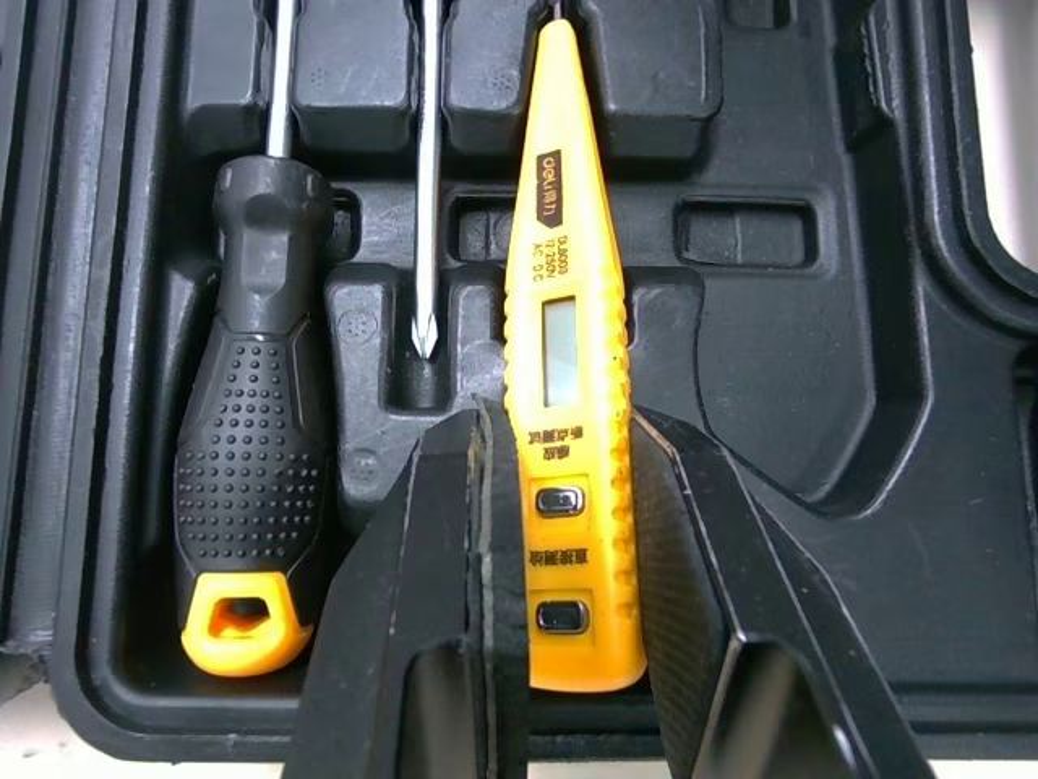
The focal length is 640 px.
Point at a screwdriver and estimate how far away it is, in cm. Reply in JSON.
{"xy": [568, 372], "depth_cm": 9.2}
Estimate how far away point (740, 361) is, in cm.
11.5
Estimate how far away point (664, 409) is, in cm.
10.8
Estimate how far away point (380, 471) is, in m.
0.103
